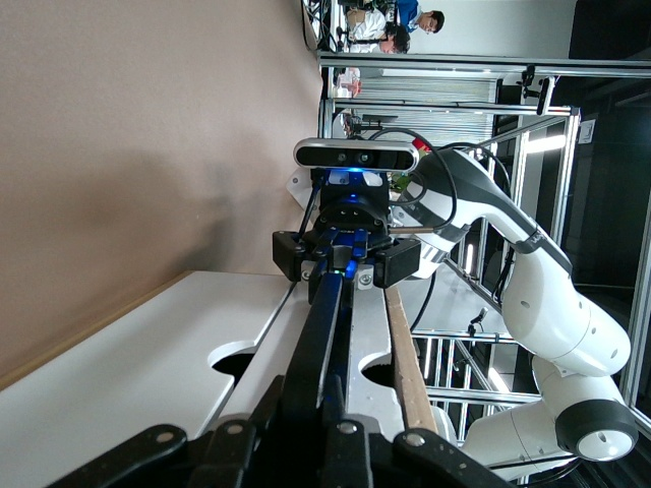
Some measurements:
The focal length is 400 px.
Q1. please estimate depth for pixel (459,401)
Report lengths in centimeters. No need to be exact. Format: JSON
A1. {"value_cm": 141}

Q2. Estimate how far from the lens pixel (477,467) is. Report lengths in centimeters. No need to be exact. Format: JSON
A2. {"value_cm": 10}

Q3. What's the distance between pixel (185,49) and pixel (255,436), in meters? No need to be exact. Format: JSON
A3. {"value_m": 0.37}

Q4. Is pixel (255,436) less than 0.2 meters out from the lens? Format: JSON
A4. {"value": true}

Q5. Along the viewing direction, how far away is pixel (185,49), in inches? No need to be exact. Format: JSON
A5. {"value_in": 14}

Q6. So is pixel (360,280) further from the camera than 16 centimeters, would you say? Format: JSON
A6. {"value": true}

